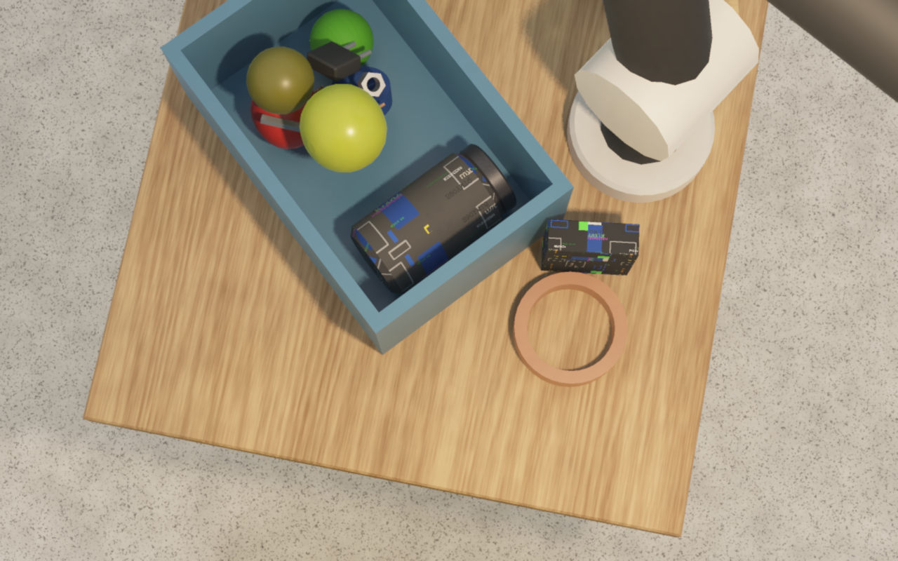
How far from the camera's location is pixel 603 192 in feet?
4.274

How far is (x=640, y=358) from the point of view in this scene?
1.280 meters

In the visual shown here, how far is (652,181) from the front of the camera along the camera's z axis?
4.182 feet

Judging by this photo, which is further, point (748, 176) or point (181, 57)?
point (748, 176)

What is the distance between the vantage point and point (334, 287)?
1243mm

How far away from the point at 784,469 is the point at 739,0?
0.938m

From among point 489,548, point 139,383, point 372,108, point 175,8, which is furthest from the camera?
point 175,8

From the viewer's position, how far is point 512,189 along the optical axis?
1306 mm

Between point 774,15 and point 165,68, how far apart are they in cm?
92.6

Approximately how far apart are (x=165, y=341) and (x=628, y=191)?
42.6 centimetres

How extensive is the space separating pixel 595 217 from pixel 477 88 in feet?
0.591

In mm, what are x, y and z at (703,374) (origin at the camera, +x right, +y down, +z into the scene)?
(222, 82, 1277)

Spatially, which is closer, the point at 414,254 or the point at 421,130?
the point at 414,254

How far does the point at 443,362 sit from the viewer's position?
1.279 m

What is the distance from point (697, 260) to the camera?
4.255 ft

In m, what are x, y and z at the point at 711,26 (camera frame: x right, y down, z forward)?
(0.194, -0.188, 1.084)

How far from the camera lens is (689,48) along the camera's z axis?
106.0 centimetres
